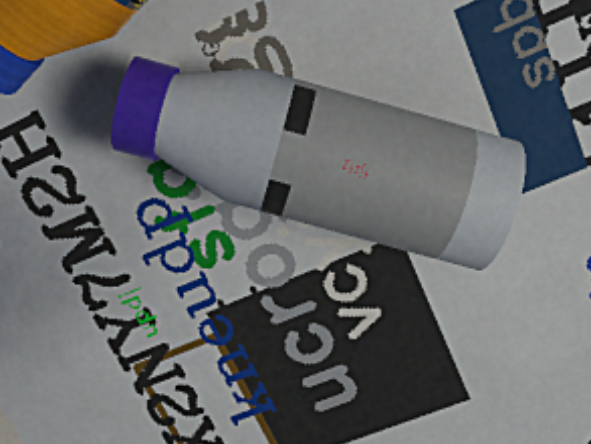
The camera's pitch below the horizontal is 71 deg.
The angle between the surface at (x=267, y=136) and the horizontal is 18 deg.
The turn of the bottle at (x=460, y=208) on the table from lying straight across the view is 16 deg.
